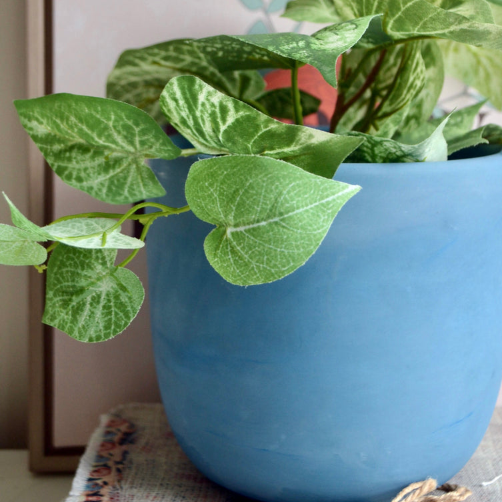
Input: distance from the blue concrete planter at 343,338 to pixel 416,373?
[A] 0.6 inches
[B] 0.4 inches
[C] 0.9 inches
[D] 1.3 inches
Output: [D]
Input: What's the distance from my viewpoint to the green stem at 359,93?
[A] 16.6 inches
[B] 8.9 inches
Output: [A]
Input: How far back from the lens is the green heart-shaped leaf at 246,129?
[A] 6.5 inches
[B] 1.5 inches
[C] 13.5 inches
[D] 3.2 inches
Output: [C]
Input: Between the green stem at 359,93 and the green heart-shaped leaf at 246,129, what's the distance?
[A] 3.6 inches
[B] 7.4 inches
[C] 1.8 inches
Output: [A]
Input: Is pixel 251,19 further back in the scene than pixel 415,363?
[A] No
[B] Yes
Output: [B]
Input: How long would a straight line from pixel 430,403 to pixel 415,363 be in inches?
Output: 0.8 inches
